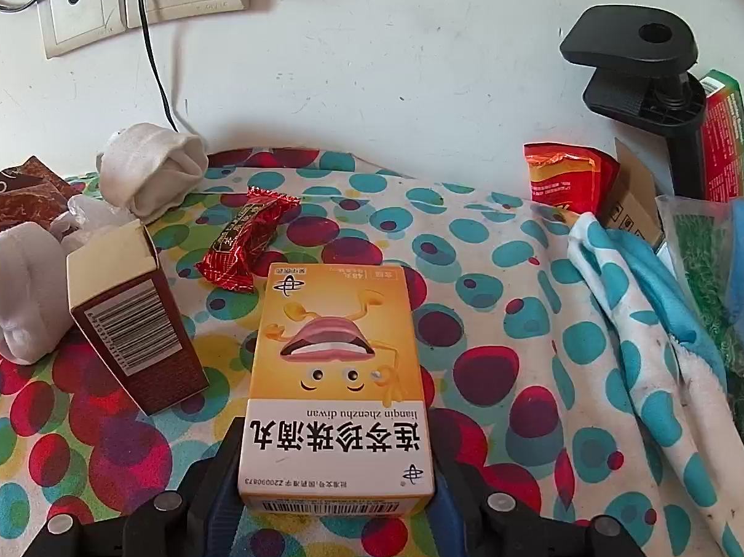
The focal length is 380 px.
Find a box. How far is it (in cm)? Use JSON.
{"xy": [337, 422], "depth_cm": 10.0}
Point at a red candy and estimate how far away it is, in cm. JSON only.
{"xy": [228, 264], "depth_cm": 16.4}
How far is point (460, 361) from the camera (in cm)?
14.8
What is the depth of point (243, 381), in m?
0.141
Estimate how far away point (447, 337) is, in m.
0.156
